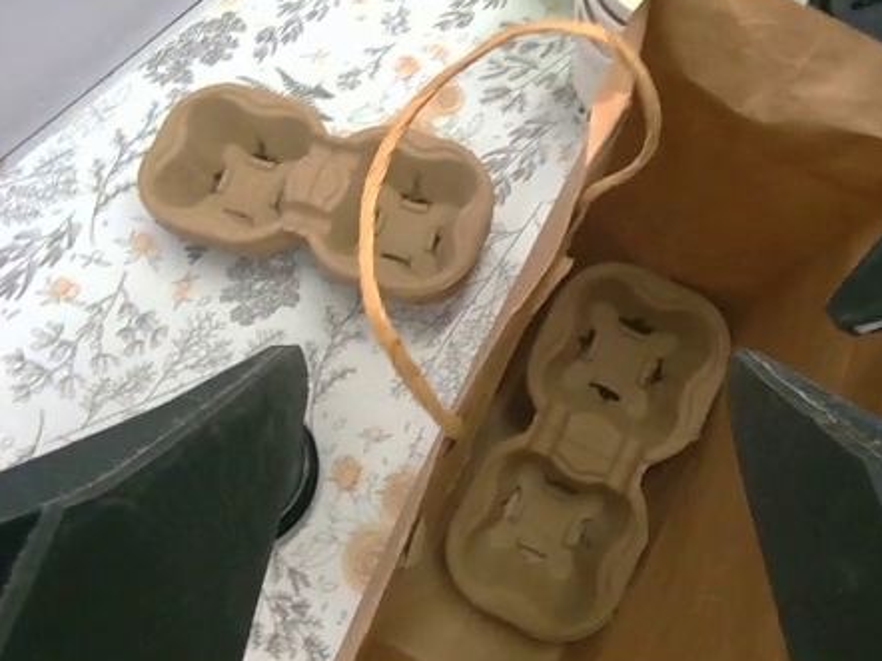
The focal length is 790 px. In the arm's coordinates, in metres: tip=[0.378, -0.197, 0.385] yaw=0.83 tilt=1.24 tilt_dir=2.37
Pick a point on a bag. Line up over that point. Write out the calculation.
Bag: pixel (799, 134)
Going straight down, the gripper lands at: (472, 499)
Offset right in the picture: about 0.112 m
Offset up in the picture: about 0.115 m
Picture right, in the arm's axes = (cos(yaw), sin(yaw)) = (cos(0.83), sin(0.83)) = (0.675, 0.738)
Picture up, in the arm's axes = (-sin(yaw), cos(yaw)) = (-0.738, 0.675)
Move = offset right * picture right + offset up * picture up = 0.112 * (0.675, 0.738) + 0.115 * (-0.738, 0.675) = (-0.009, 0.160) m
New position = tip + move = (0.378, -0.197) + (-0.009, 0.160) = (0.369, -0.037) m
Length of the move = sqrt((-0.009)^2 + 0.160^2) = 0.160 m
Already lined up (within 0.02 m)? 0.160 >= 0.02, so no
